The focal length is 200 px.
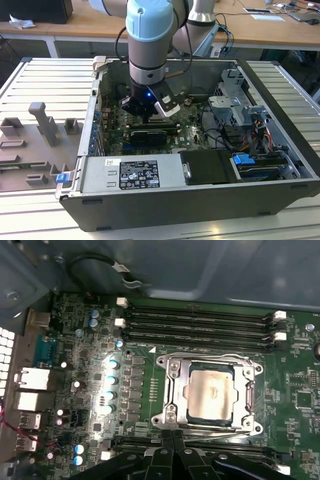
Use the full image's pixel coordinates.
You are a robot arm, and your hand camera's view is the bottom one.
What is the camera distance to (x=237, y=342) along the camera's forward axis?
0.633ft

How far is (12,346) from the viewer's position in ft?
0.502

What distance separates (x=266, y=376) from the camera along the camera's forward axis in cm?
19.0

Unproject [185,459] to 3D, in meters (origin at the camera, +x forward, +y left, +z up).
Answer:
(0.107, -0.015, -0.053)

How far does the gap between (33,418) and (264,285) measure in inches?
8.82

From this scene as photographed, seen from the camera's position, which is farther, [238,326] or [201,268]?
[238,326]

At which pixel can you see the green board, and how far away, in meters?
(142, 385), 0.186 meters

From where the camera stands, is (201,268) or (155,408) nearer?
(201,268)

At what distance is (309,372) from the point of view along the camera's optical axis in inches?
7.51

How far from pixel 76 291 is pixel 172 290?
0.313ft

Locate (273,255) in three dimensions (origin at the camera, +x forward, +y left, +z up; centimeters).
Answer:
(12.9, -7.6, 7.0)

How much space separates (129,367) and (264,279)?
0.136 m

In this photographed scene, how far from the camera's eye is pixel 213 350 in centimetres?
19.1

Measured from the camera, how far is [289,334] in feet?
0.643

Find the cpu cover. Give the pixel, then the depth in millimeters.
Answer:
(177, 385), 182 millimeters

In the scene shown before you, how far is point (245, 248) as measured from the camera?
0.126m

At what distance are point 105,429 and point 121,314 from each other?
0.345ft

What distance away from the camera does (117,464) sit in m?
0.098
